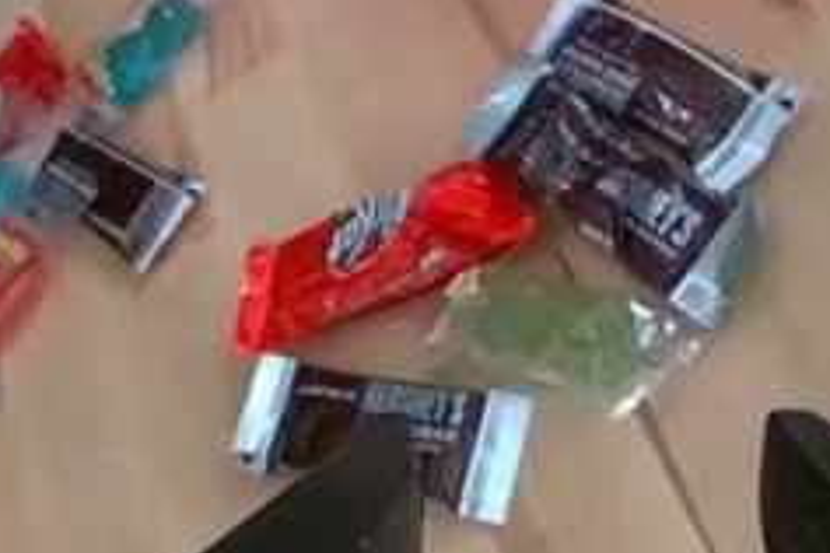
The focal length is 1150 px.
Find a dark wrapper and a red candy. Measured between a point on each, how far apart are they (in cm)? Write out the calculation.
Dark wrapper: at (677, 232), depth ≈ 26.7 cm
Red candy: at (415, 236), depth ≈ 28.8 cm
Gap in the image plane ≈ 6.3 cm
Depth gap = 28.8 - 26.7 = 2.1 cm
Straight-line distance = √(gap in the image plane² + depth gap²) = √(6.3² + 2.1²) = 6.6 cm
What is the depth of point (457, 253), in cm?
28.6
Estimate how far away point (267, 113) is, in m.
0.353
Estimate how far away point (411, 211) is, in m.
0.288
